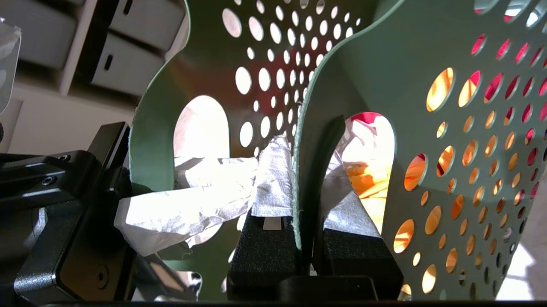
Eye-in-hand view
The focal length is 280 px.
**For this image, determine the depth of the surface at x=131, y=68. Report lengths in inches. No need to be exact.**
About 57 inches

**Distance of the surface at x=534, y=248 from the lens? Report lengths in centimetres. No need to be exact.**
About 53 centimetres

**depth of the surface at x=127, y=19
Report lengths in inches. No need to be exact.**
About 53 inches

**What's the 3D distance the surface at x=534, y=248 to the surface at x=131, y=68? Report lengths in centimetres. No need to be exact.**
About 169 centimetres

